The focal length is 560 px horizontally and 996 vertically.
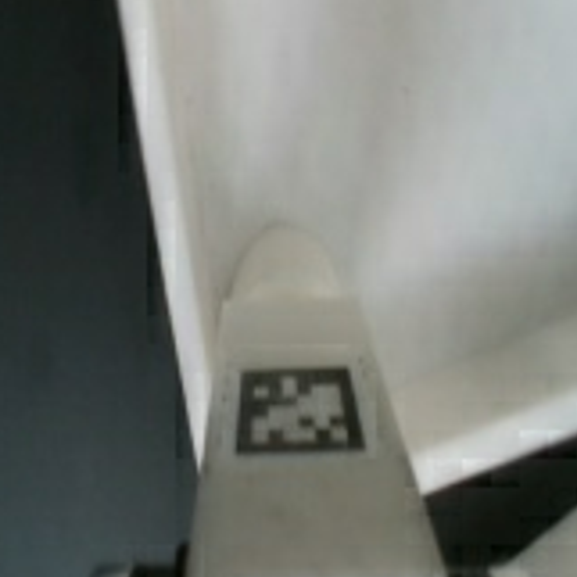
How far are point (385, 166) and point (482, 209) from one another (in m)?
0.03

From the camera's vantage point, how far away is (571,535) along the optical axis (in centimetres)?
18.0

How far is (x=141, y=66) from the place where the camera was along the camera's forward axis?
0.12 meters

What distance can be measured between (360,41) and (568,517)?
0.11 metres

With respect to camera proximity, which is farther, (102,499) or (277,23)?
(102,499)

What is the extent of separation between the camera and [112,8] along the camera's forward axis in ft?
0.49

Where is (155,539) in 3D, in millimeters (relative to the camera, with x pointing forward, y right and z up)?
(175, -41, -44)

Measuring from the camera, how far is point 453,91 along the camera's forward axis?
0.514 ft

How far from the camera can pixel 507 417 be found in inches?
6.10

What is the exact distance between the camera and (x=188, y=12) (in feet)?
0.49

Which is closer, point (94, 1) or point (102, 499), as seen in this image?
point (94, 1)

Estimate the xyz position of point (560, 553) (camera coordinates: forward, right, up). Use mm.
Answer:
(179, 84, -46)

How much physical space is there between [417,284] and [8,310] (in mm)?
117

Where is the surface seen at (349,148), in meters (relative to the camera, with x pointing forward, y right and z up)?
(0.157, 0.017, 0.022)

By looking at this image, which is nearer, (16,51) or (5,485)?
(16,51)

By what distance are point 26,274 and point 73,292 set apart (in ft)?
0.04

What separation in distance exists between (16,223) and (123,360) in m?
0.04

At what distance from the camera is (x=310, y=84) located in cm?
15.4

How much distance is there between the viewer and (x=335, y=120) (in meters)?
0.16

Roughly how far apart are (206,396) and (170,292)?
0.056 feet

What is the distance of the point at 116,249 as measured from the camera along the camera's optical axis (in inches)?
6.25
